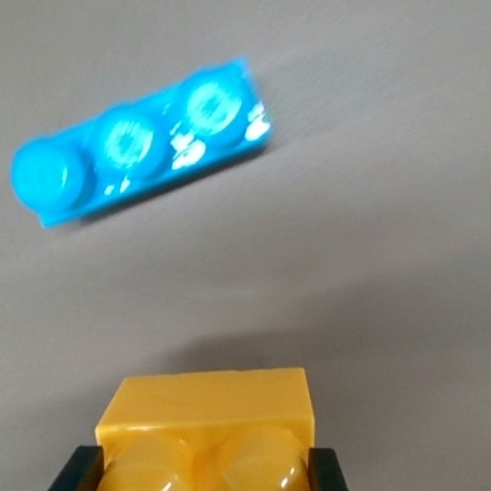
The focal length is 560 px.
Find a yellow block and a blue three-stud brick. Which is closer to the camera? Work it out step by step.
Yellow block: at (201, 444), depth ≈ 15.3 cm
Blue three-stud brick: at (152, 144), depth ≈ 19.6 cm
Comparison: 15.3 < 19.6
Closer: yellow block
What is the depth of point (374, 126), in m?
0.242
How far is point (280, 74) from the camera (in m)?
0.240
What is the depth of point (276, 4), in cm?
23.6
